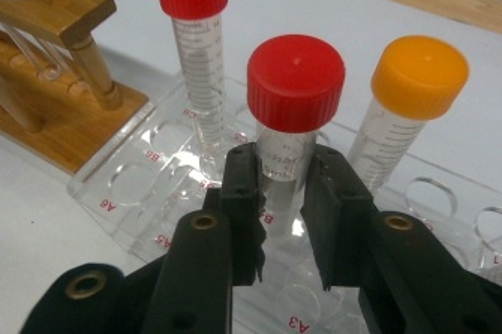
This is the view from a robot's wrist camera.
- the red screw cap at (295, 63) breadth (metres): 0.016
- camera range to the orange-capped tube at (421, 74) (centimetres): 7.7
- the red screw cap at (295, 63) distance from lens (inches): 2.2
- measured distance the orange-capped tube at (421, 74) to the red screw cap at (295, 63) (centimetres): 3.9
